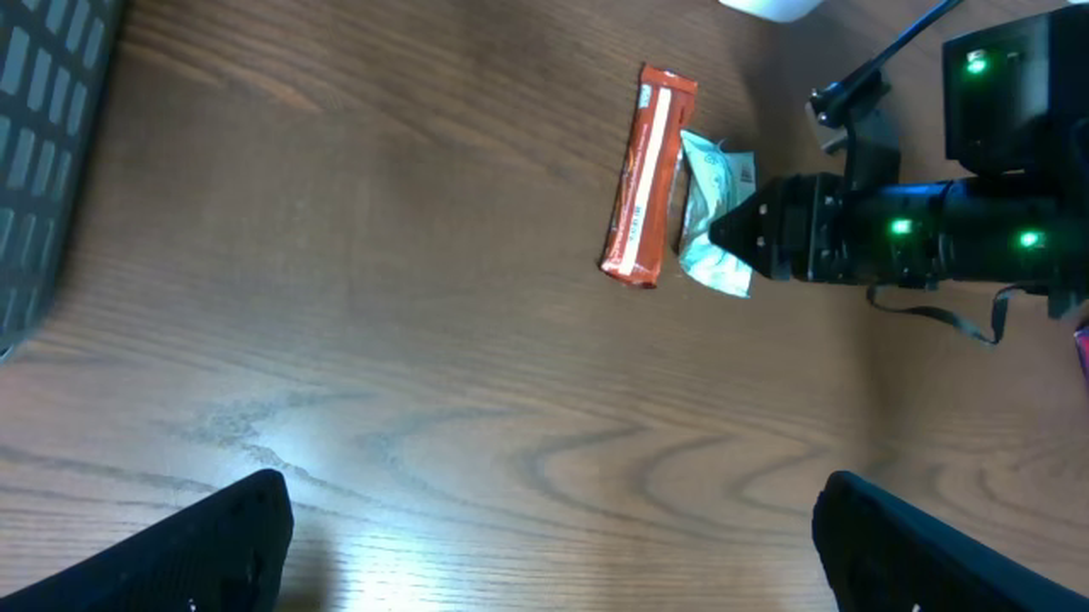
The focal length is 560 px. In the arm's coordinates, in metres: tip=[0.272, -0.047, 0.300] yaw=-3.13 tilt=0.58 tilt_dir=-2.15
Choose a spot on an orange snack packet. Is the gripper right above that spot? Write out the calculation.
Orange snack packet: pixel (633, 255)
Spot straight below the gripper: (395, 359)
Gap right in the picture ≈ 0.182 m
Gap up in the picture ≈ 0.080 m
Picture right, in the arm's axes = (cos(yaw), sin(yaw)) = (cos(-3.13), sin(-3.13)) = (-1.000, -0.012)
Picture up, in the arm's axes = (-sin(yaw), cos(yaw)) = (0.012, -1.000)
Move = gap right × picture right + gap up × picture up = 0.182 × (-1.000, -0.012) + 0.080 × (0.012, -1.000) = (-0.181, -0.082) m
Goal = tip + move = (0.272, -0.047) + (-0.181, -0.082) = (0.091, -0.129) m
Distance to move = √((-0.181)² + (-0.082)²) = 0.199 m
Lined up (within 0.02 m)? 0.199 ≥ 0.02, so no
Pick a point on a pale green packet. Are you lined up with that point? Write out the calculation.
Pale green packet: pixel (724, 170)
Spot straight below the gripper: (395, 359)
Gap right in the picture ≈ 0.256 m
Gap up in the picture ≈ 0.152 m
Picture right, in the arm's axes = (cos(yaw), sin(yaw)) = (cos(-3.13), sin(-3.13)) = (-1.000, -0.012)
Picture up, in the arm's axes = (-sin(yaw), cos(yaw)) = (0.012, -1.000)
Move = gap right × picture right + gap up × picture up = 0.256 × (-1.000, -0.012) + 0.152 × (0.012, -1.000) = (-0.254, -0.155) m
Goal = tip + move = (0.272, -0.047) + (-0.254, -0.155) = (0.018, -0.202) m
Distance to move = √((-0.254)² + (-0.155)²) = 0.298 m
Lined up (within 0.02 m)? 0.298 ≥ 0.02, so no
